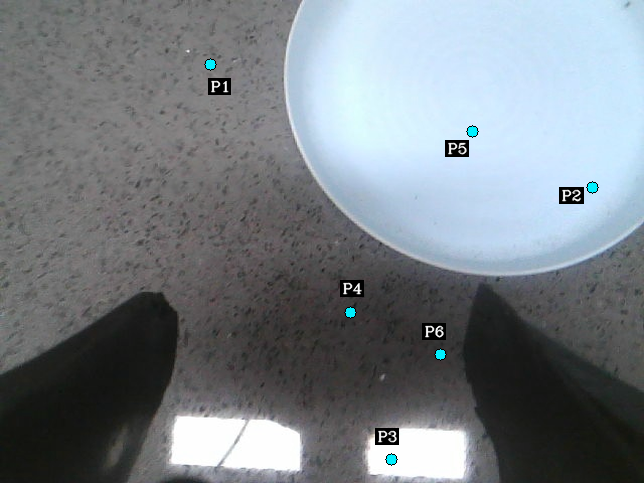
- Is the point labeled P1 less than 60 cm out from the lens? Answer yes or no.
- Yes
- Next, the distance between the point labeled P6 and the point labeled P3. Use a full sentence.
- From the point labeled P6 to the point labeled P3 it is 4.8 cm.
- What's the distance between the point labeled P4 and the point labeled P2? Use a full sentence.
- The Euclidean distance from the point labeled P4 to the point labeled P2 measures 12.8 cm.
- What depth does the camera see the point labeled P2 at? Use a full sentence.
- The camera is separated from the point labeled P2 by 23.3 cm.
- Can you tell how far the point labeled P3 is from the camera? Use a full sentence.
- Measured from the camera, the point labeled P3 is 20.9 cm away.
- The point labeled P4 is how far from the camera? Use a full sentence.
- The depth of the point labeled P4 is 22.5 cm.
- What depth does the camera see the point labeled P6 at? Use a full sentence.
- The point labeled P6 has a depth from the camera of 21.8 cm.
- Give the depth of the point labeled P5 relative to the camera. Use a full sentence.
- Measured from the camera, the point labeled P5 is 24.4 cm away.
